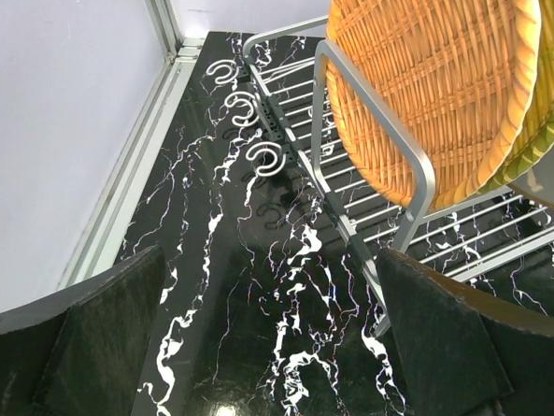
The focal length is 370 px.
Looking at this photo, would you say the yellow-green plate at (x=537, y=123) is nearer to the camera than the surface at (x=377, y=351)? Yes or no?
yes
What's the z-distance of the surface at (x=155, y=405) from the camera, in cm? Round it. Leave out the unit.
36
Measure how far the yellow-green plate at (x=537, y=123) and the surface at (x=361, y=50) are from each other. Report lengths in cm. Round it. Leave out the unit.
13
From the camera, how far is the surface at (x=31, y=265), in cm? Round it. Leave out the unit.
43
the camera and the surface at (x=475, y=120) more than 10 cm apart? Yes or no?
yes
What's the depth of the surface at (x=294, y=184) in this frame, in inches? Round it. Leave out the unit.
20
